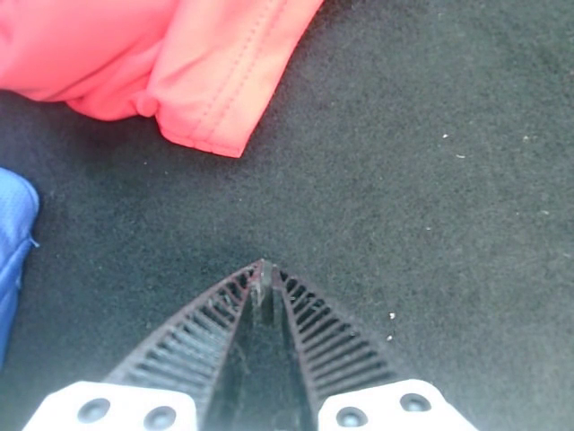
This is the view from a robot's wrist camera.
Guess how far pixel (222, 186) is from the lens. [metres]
It's roughly 0.172 m from the lens.
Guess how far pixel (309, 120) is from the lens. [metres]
It's roughly 0.169 m from the lens.
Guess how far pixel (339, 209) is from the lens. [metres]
It's roughly 0.162 m from the lens.
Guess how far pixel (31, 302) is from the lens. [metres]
It's roughly 0.175 m from the lens.
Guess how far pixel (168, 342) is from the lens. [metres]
It's roughly 0.098 m from the lens.
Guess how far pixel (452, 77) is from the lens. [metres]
It's roughly 0.163 m from the lens.
